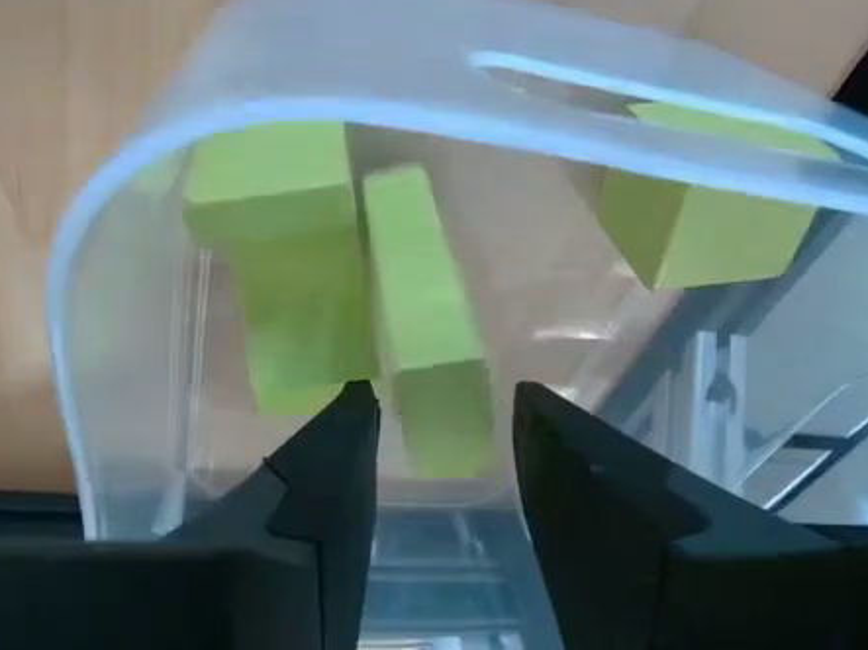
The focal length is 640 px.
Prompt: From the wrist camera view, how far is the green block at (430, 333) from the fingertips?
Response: About 0.7 inches from the green block at (430, 333).

